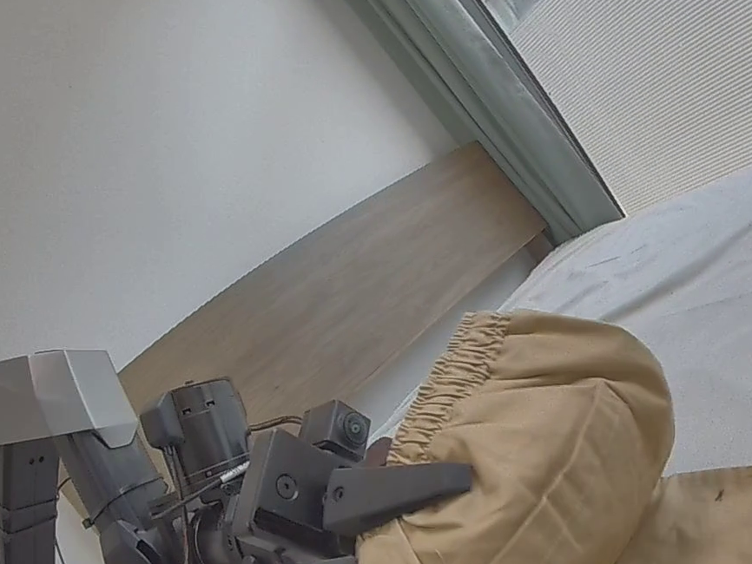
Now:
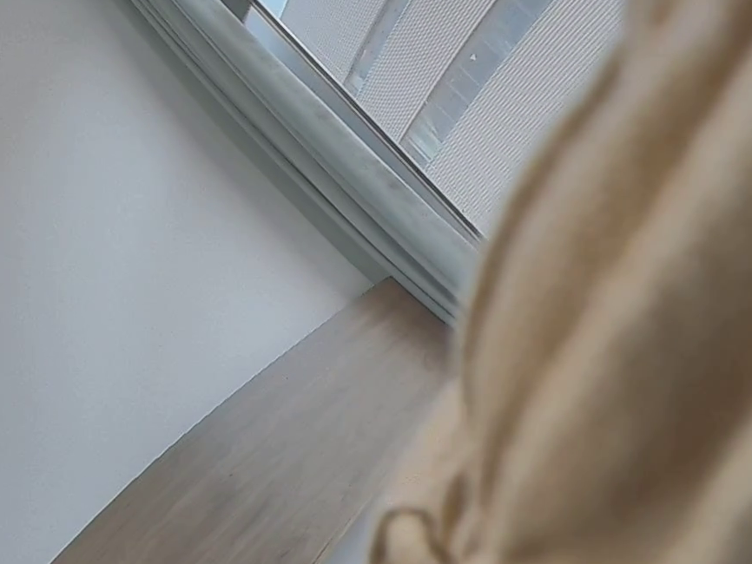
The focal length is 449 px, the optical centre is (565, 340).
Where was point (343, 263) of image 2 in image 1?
[435, 123]
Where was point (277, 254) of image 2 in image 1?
[379, 106]
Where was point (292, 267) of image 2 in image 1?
[391, 119]
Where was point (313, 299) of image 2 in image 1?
[407, 150]
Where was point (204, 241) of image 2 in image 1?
[317, 86]
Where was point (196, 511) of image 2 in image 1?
[296, 305]
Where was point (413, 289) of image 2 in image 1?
[496, 155]
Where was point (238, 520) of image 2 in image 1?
[330, 316]
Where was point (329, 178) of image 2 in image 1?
[436, 45]
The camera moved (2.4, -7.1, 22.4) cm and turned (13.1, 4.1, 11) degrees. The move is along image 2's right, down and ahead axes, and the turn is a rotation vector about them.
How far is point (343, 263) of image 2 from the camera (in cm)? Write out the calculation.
Match in image 1: (435, 123)
Lens distortion: too large to triangulate
Depth by eye ≈ 128.4 cm
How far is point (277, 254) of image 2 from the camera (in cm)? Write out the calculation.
Match in image 1: (379, 106)
Lens distortion: too large to triangulate
Depth by eye ≈ 114.6 cm
